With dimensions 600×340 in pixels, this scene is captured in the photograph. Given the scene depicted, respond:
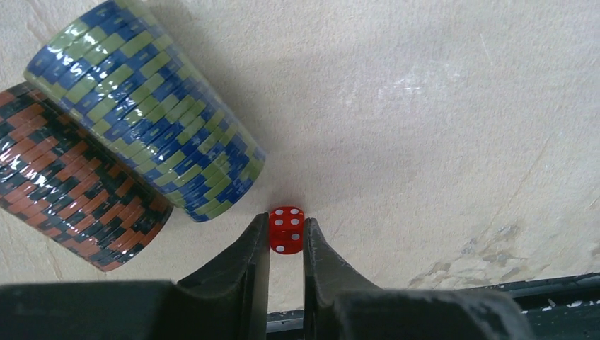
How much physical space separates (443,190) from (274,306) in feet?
0.428

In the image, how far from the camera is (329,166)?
14.6cm

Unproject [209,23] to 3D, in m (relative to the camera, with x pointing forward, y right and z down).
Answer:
(0.109, -0.034, -0.053)

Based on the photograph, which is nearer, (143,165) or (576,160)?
(143,165)

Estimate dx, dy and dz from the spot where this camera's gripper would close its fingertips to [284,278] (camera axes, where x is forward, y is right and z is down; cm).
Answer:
(4.1, -0.5, 4.2)

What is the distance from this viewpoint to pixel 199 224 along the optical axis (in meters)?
0.160

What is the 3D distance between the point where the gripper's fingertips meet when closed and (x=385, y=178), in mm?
53

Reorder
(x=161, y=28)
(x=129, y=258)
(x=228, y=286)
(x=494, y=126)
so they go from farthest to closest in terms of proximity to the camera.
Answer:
(x=494, y=126)
(x=129, y=258)
(x=161, y=28)
(x=228, y=286)

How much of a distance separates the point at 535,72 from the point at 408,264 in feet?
0.401

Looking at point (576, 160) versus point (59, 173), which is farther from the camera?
point (576, 160)

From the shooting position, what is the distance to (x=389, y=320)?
0.100ft

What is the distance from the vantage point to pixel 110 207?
0.360 feet

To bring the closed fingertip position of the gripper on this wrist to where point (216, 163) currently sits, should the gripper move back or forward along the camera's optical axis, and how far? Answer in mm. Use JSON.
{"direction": "back", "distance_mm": 49}

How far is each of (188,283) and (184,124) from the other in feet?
0.152

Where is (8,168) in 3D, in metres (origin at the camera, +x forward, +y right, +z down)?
(0.093, -0.090, -0.001)

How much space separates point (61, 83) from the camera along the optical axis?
7.9cm

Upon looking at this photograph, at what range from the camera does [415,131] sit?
13.9 centimetres

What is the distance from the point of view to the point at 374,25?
0.113 m

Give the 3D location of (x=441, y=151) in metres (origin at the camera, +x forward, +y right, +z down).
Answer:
(0.146, 0.066, -0.010)

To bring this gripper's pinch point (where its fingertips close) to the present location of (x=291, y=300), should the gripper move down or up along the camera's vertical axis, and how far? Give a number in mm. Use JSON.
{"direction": "down", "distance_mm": 61}

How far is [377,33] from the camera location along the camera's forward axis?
0.115m

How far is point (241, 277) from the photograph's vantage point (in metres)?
0.076

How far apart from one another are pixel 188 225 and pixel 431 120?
0.429ft

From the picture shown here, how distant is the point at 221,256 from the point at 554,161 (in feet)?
0.548

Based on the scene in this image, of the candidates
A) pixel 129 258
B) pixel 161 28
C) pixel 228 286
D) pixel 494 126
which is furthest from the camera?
pixel 494 126

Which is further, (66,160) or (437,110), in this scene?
(437,110)

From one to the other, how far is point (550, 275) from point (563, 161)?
10.0cm
